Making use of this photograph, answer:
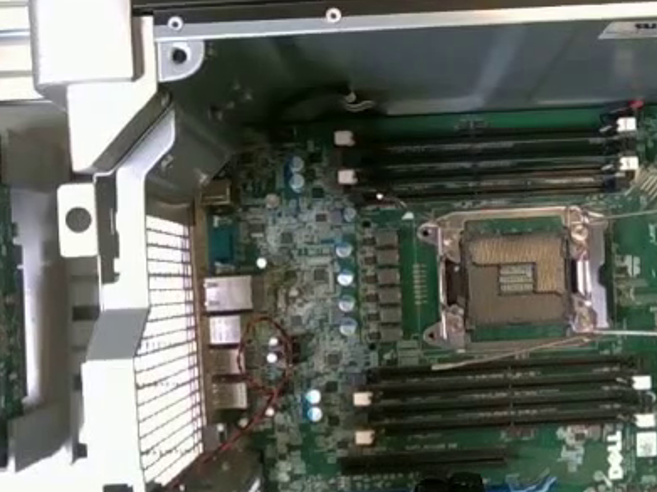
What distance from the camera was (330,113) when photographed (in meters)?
0.35

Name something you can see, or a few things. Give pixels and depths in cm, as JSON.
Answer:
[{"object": "ram", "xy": [501, 403], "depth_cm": 34.4}]

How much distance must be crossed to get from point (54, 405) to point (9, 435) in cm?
3.6

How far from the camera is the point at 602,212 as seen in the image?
1.130 ft

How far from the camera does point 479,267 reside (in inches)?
13.76

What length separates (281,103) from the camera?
1.062 ft

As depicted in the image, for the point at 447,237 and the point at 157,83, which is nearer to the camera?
the point at 157,83

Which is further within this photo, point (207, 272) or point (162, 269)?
point (207, 272)

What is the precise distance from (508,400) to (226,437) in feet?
0.49

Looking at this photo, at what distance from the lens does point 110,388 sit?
21.4 centimetres

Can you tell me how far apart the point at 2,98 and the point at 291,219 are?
0.18 m

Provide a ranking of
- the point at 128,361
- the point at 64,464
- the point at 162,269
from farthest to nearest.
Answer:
1. the point at 64,464
2. the point at 162,269
3. the point at 128,361

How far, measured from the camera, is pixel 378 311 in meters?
0.35

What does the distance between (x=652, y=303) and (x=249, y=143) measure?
0.23 m

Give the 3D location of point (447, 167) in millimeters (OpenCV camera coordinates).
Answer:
(64, -42, 354)

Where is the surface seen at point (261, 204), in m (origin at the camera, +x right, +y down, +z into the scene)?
(-0.035, -0.022, 0.366)

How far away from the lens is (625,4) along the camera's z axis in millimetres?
204

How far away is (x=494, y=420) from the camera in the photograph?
34.3 centimetres
